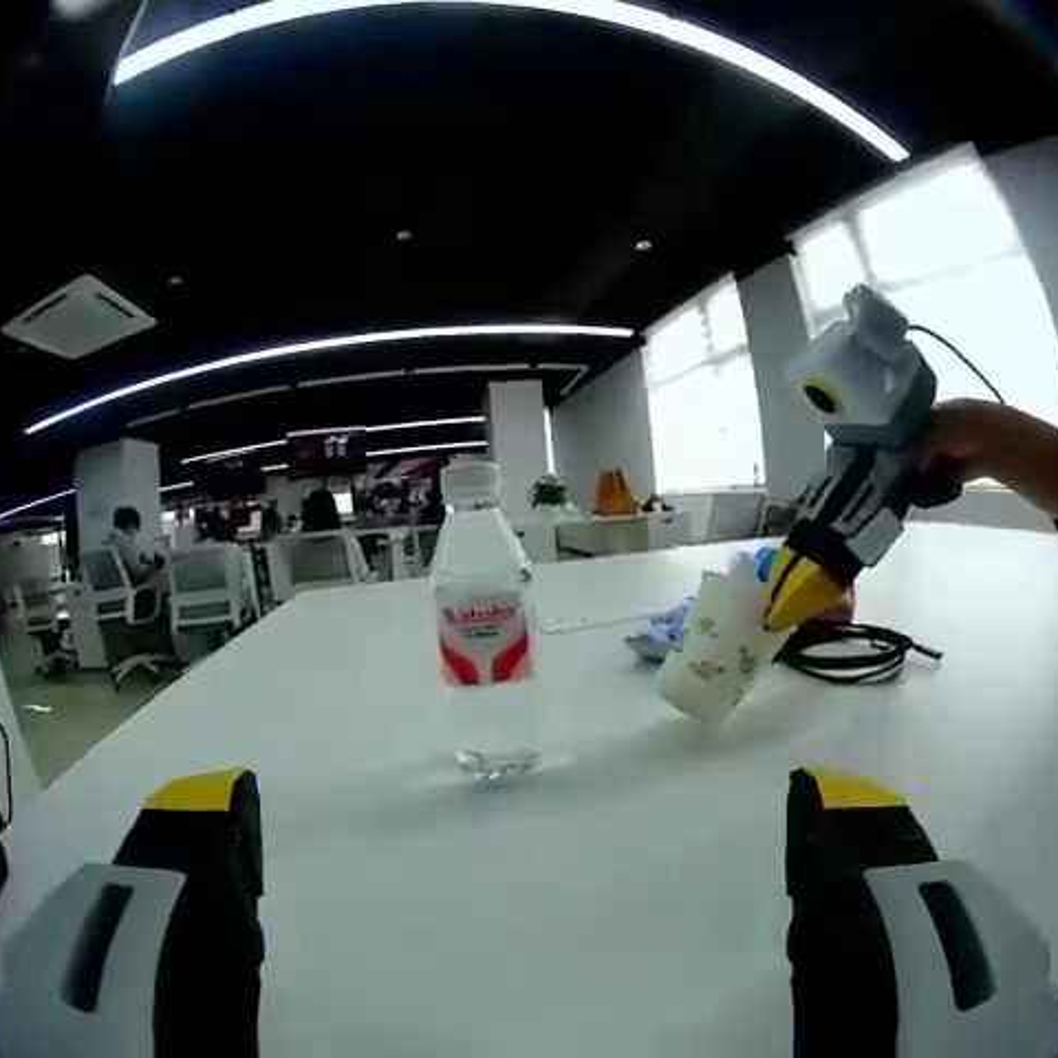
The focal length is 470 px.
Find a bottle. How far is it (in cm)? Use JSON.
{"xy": [481, 574], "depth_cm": 23.3}
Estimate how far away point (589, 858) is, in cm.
18.1
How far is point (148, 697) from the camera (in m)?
2.14
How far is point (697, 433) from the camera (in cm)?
403.8
